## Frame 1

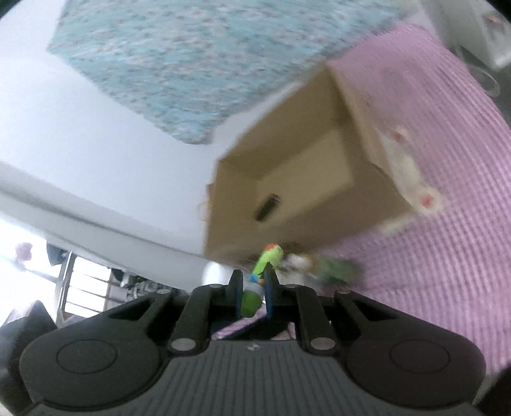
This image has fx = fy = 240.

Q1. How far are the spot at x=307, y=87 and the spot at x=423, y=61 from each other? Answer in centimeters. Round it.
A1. ~22 cm

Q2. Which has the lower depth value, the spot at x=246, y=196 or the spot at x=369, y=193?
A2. the spot at x=369, y=193

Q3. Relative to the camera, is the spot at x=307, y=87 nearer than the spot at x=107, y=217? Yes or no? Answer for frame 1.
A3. yes

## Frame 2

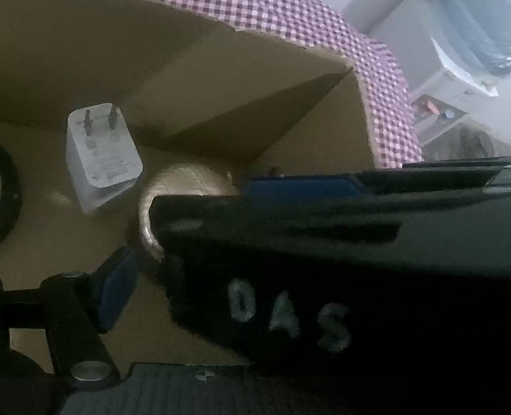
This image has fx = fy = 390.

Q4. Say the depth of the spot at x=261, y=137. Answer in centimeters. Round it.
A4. ~22 cm

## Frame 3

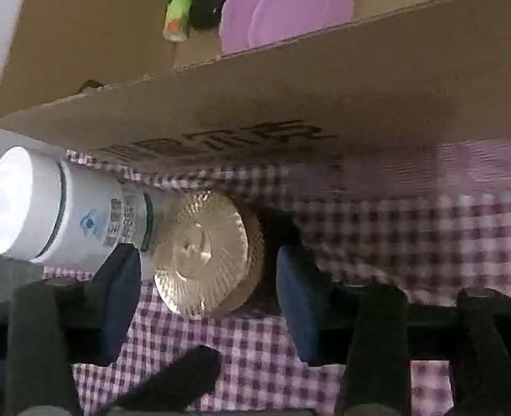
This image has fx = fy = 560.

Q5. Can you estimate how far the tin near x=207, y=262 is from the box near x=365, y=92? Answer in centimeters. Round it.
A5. ~10 cm

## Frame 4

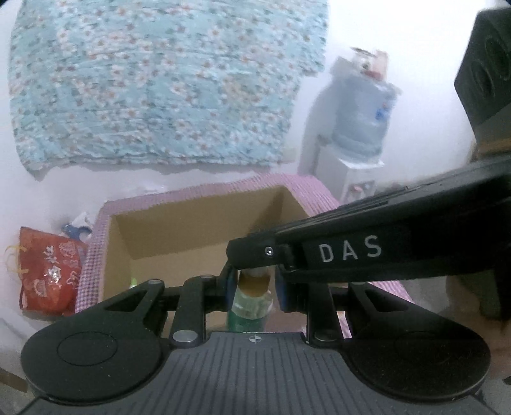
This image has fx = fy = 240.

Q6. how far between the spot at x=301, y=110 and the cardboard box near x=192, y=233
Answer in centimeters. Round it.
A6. ~84 cm

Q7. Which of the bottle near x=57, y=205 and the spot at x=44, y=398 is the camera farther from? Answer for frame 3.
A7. the bottle near x=57, y=205

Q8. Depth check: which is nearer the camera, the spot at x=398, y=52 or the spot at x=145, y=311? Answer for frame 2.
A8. the spot at x=145, y=311

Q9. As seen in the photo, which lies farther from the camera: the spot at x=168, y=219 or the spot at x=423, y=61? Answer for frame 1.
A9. the spot at x=168, y=219

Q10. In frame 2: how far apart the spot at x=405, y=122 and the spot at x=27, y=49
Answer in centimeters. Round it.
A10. ~32 cm

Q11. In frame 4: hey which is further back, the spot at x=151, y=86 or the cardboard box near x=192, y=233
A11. the spot at x=151, y=86

